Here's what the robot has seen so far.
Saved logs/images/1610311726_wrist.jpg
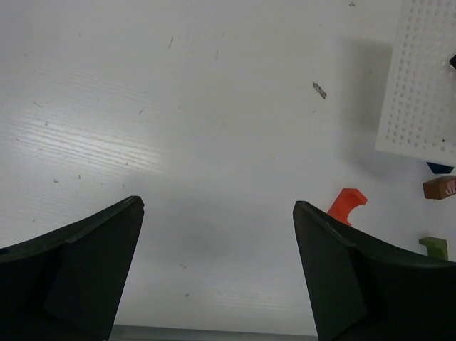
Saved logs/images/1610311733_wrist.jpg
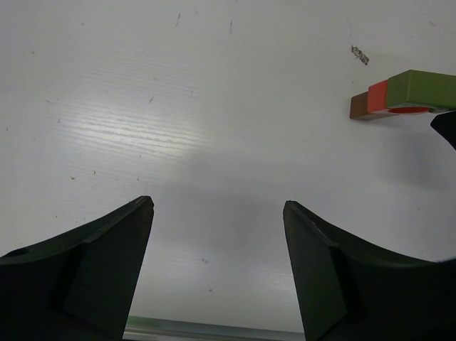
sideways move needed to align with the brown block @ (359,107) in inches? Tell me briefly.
6.7 inches right to line up with the brown block @ (359,107).

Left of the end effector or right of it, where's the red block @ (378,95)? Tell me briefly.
The red block @ (378,95)? right.

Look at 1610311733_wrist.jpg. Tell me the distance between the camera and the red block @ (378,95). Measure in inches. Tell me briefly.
Maybe 11.7 inches.

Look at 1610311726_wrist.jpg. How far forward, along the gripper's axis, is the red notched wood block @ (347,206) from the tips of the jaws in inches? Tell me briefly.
About 6.4 inches along the axis.

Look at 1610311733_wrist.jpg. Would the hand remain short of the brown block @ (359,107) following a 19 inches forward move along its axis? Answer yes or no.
no

